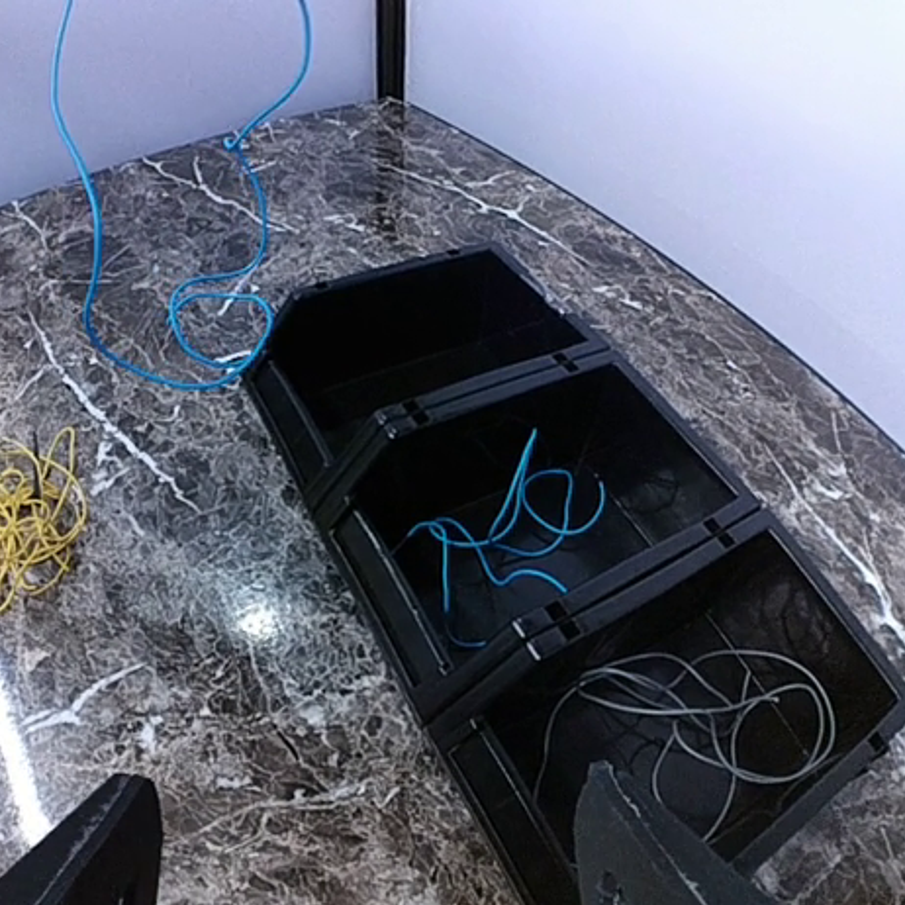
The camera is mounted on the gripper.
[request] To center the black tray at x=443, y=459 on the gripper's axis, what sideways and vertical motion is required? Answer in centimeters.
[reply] right by 3.7 cm and down by 5.0 cm
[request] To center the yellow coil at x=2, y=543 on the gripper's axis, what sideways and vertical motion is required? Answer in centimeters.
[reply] left by 21.7 cm and down by 10.6 cm
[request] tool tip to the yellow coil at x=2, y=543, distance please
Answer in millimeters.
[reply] 342 mm
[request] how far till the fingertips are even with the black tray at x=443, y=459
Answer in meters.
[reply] 0.241 m
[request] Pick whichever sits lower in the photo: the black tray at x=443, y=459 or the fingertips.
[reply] the fingertips
